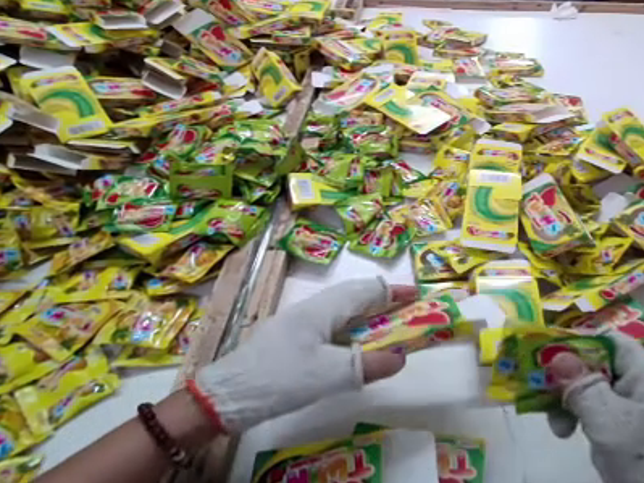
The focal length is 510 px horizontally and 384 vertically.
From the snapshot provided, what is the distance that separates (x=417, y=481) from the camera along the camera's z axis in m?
0.38

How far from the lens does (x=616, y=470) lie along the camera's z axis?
11.11 inches

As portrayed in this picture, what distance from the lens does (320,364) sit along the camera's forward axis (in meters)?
0.34

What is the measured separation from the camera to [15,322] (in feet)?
1.76

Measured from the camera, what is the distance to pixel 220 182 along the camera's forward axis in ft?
1.82
